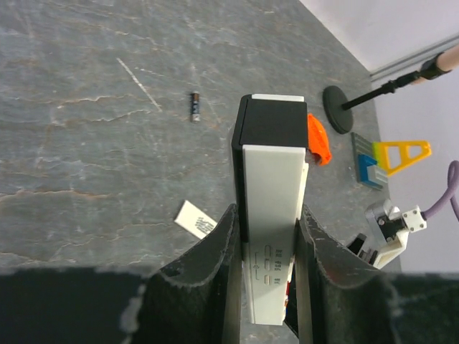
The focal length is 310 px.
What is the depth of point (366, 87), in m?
0.94
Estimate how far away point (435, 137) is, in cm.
87.2
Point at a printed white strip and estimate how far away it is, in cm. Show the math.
Location: (196, 218)
Edges: (187, 230), (201, 211)
Size in the image = √((201 − 187)² + (230 − 211)²) = 24 px
Physical size ≈ 2.8 cm
Depth = focal length × physical size ÷ size in the image = 310 × 2.8 ÷ 24 = 36.2 cm
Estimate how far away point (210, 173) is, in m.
0.39
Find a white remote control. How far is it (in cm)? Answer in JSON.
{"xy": [275, 173], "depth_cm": 9.6}
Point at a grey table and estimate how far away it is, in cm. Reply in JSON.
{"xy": [52, 143], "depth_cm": 26.3}
